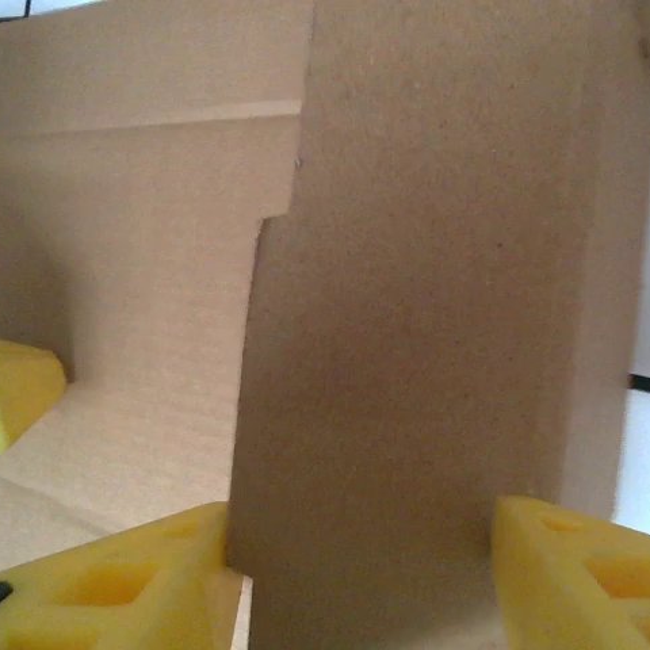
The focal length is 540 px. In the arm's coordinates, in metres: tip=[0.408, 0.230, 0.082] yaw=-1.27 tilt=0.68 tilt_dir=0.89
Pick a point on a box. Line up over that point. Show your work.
Box: at (408, 280)
Going straight down, the gripper lands at: (367, 528)
Error right in the image ≈ 0.010 m
Error up in the image ≈ 0.043 m
Image right, in the arm's axes = (cos(yaw), sin(yaw)) = (cos(-1.27), sin(-1.27)) = (0.296, -0.955)
Image up, in the arm's axes = (-sin(yaw), cos(yaw)) = (0.955, 0.296)
Move = error right × image right + error up × image up = 0.010 × (0.296, -0.955) + 0.043 × (0.955, 0.296) = (0.044, 0.003) m
New position = tip + move = (0.408, 0.230) + (0.044, 0.003) = (0.452, 0.233) m
Length of the move = √(0.044² + 0.003²) = 0.044 m
Lined up to begin with (within 0.02 m)? 0.044 ≥ 0.02, so no
